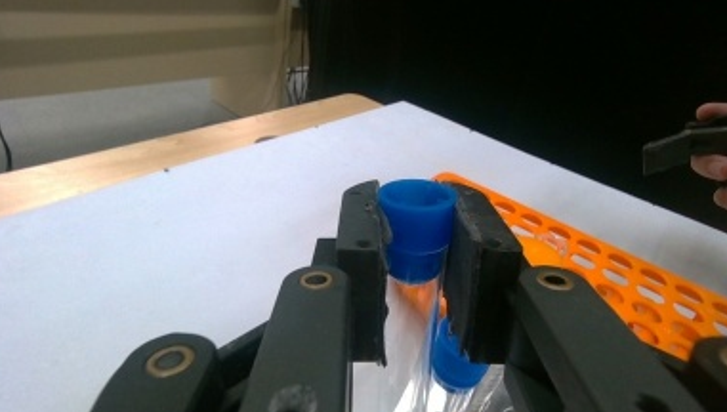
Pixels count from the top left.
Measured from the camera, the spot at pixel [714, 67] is 86 cm away.
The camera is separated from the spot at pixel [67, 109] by 174 cm.
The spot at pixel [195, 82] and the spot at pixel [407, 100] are 141 cm apart.
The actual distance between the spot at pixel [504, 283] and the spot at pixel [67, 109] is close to 213 cm.
